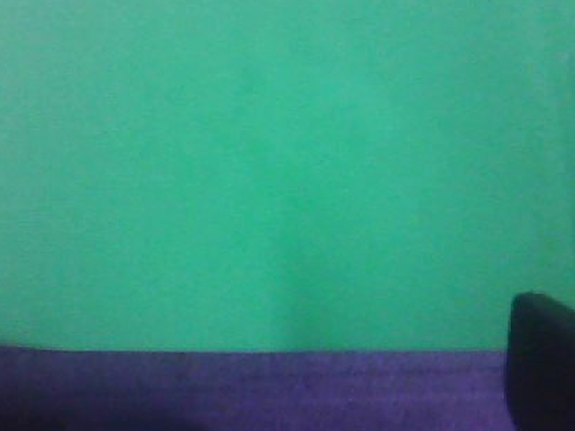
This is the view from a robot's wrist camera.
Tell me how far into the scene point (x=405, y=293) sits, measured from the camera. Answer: 31.0 cm
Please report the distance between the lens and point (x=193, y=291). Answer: 31.0 cm
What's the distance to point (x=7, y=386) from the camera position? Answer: 30.8 cm
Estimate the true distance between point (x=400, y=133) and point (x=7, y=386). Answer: 20.7 cm
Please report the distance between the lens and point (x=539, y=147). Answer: 31.5 cm
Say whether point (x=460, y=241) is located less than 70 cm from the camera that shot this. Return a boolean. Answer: true
